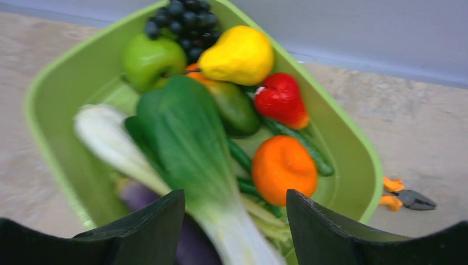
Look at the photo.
In which lateral direction, left or right, does the leafy green vegetable @ (x=187, y=138) sit relative to the gripper?
Answer: left
The lime-green tray @ (x=353, y=143) is on the left or the right of the end effector?
Answer: right
Along the direction of approach, how far does the leafy green vegetable @ (x=187, y=138) lie ahead of the tips (centimeters)? Round it. Number only.
Answer: 8
What's the distance from my viewpoint to the lime-green tray @ (x=353, y=143) (centimeters)? Round it. Number only.
Answer: 28
